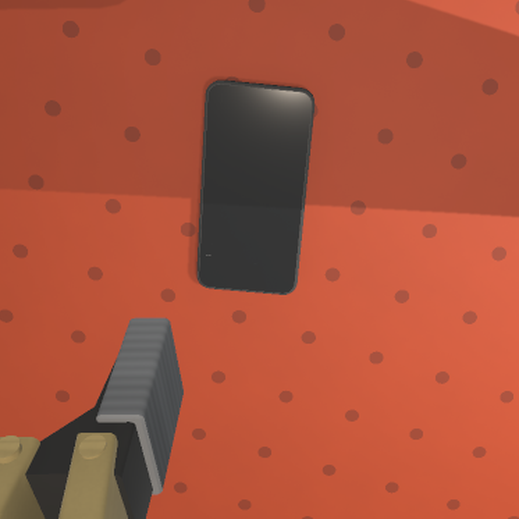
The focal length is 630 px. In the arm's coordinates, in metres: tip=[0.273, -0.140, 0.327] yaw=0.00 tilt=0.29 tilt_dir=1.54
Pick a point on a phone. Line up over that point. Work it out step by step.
Phone: at (253, 185)
Going straight down, the gripper lands at: (327, 124)
Offset right in the image ≈ -0.048 m
Offset up in the image ≈ -0.038 m
Image right, in the arm's axes = (cos(yaw), sin(yaw)) = (cos(0.00), sin(0.00)) = (1.000, 0.000)
Image up, in the arm's axes = (-sin(yaw), cos(yaw)) = (0.000, 1.000)
Move = offset right × image right + offset up × image up = -0.048 × (1.000, 0.000) + (-0.038) × (0.000, 1.000) = (-0.048, -0.038) m
Target = tip + move = (0.273, -0.140) + (-0.048, -0.038) = (0.225, -0.178) m
Length of the move = √((-0.048)² + (-0.038)²) = 0.061 m
Lined up before the move (within 0.02 m)? 0.061 ≥ 0.02, so no
